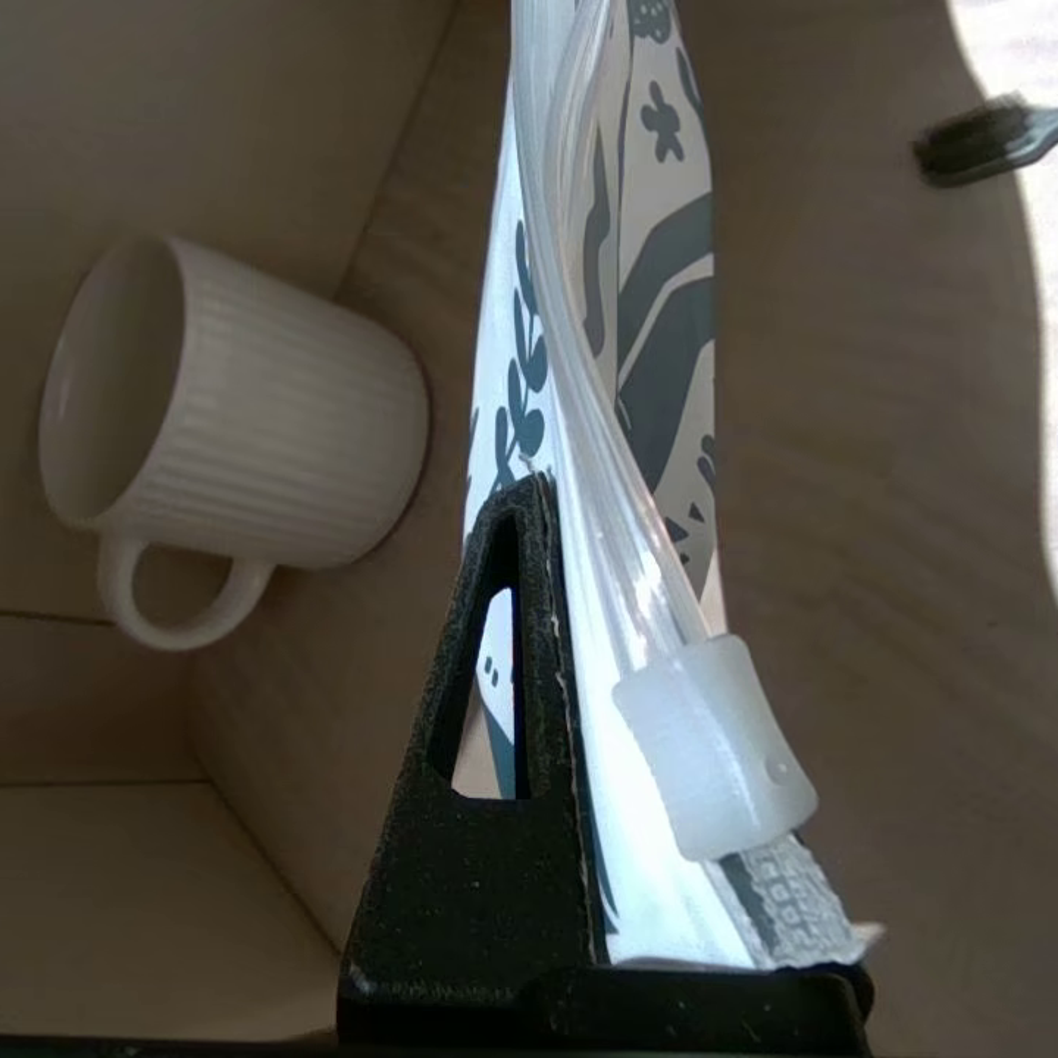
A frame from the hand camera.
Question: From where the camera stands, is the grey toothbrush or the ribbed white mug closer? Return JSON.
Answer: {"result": "grey toothbrush"}

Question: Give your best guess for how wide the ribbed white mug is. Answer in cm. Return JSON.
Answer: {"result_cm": 11.9}

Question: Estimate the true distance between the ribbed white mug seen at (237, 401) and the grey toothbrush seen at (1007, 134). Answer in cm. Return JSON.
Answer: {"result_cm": 19.8}

